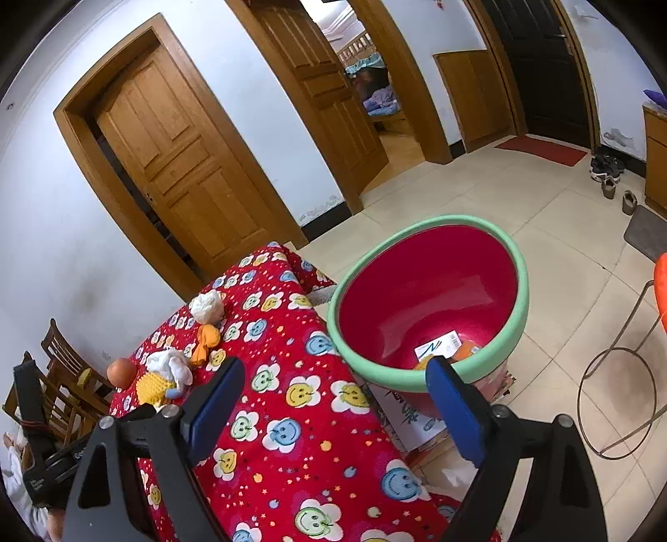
<question>Compared with point (332,150), is the white label at (438,346) closer to the camera? True or false?</question>
<answer>true</answer>
<question>Point (342,237): how much farther than the cardboard box at (400,413)?</question>
<answer>1.14m, approximately.</answer>
<question>How much larger is the depth of point (229,219) than that of point (234,274)?</question>
<answer>Around 1.20m deeper.</answer>
<question>what is distance of point (158,217) to the camera</question>
<answer>It's about 1.66m away.</answer>
<question>What's the depth to point (221,234)?</question>
<answer>Looks like 1.76m.</answer>
<question>I'm wondering how far point (342,237) is from the white label at (438,346).</question>
<answer>Around 1.21m, point to point.</answer>
